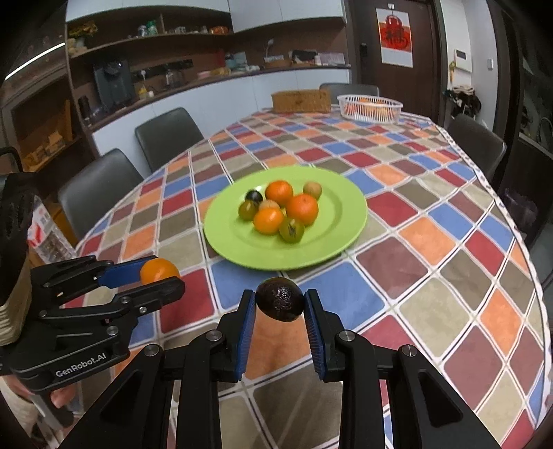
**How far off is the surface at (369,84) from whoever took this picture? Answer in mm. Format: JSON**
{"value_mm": 1610}

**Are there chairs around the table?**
Yes, there are dark chairs around the table.

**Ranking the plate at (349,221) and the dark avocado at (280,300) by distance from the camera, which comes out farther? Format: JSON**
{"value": "plate"}

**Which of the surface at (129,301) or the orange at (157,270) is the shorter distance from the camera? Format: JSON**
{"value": "surface at (129,301)"}

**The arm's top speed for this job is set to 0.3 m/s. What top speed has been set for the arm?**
The arm's top speed is set to 0.3 m/s.

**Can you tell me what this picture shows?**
A gripper holds a dark round object over a colourful tiled table with a green plate of fruit, while another black gripper at the left holds a small orange item.

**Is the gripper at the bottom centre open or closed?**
Closed around a dark round object

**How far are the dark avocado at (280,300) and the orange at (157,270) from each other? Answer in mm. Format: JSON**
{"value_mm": 93}

